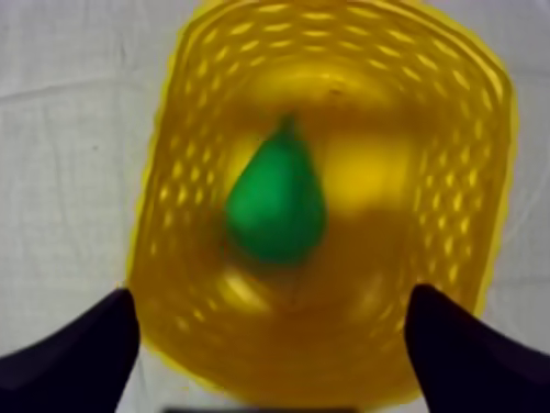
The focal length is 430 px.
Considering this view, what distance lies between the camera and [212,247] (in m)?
0.27

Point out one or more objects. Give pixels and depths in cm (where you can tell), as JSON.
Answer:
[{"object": "pear", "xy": [277, 210]}, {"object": "yellow basket", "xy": [461, 144], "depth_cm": 24.5}]

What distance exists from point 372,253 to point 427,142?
0.09 metres

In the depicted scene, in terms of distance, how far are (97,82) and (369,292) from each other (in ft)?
0.85

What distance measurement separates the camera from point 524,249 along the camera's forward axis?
295 millimetres

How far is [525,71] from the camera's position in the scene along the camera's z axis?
0.29 meters

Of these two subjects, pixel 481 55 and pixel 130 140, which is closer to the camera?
pixel 481 55

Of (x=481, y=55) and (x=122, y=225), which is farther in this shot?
(x=122, y=225)

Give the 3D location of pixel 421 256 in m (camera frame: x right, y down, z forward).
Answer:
(0.096, 0.033, 0.269)

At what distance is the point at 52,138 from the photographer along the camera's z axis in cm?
30.4

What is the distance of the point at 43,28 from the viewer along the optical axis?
1.001ft

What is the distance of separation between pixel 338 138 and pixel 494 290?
0.554 ft

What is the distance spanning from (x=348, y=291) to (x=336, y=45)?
0.541 feet

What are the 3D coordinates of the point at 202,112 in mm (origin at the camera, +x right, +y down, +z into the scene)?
(-40, -52, 231)

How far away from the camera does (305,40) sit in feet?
0.81

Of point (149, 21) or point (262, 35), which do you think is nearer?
point (262, 35)

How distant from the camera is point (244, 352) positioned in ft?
0.75

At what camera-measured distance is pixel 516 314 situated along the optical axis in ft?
0.97
